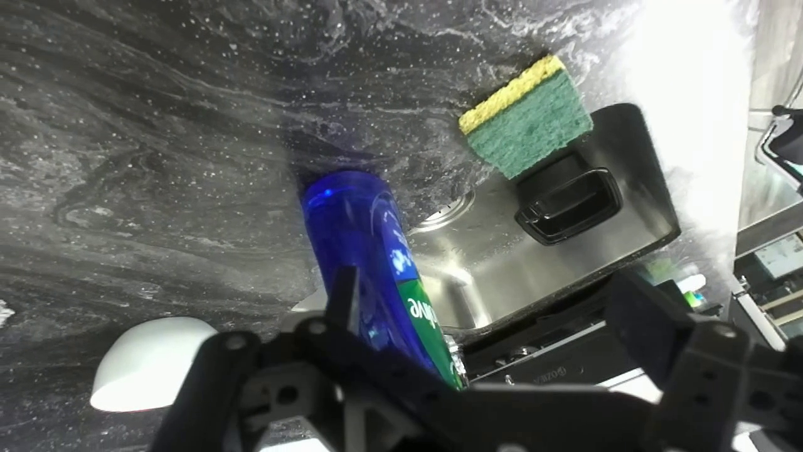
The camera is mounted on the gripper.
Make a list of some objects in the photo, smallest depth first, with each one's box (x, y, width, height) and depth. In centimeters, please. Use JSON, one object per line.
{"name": "green and yellow sponge", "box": [459, 55, 134, 124], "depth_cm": 29.5}
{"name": "white bowl", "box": [90, 317, 126, 95], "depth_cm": 37.4}
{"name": "stainless steel sink", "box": [408, 104, 271, 228], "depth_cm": 95.8}

